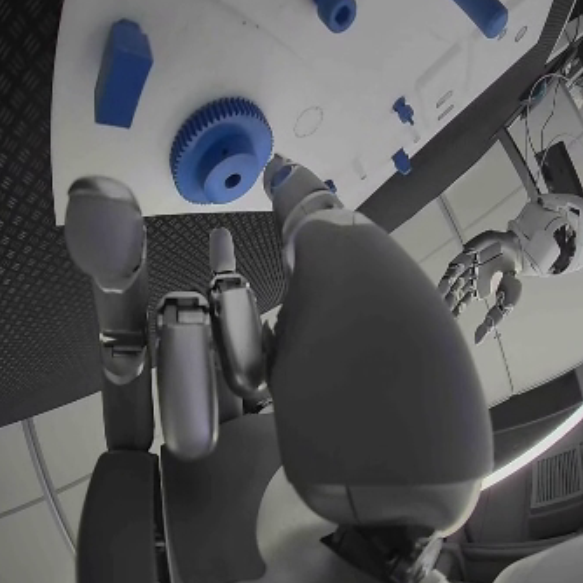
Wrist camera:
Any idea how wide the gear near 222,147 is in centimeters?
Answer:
roughly 5.9 centimeters
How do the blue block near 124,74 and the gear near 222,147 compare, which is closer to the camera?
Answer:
the blue block
